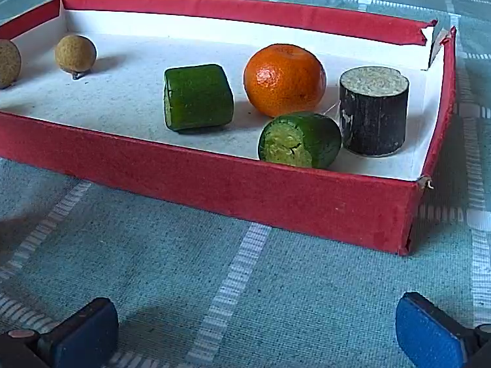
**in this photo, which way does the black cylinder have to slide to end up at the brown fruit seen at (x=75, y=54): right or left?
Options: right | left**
left

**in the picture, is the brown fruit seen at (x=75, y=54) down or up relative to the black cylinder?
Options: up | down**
up

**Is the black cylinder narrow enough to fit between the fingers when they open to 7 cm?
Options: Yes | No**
Yes

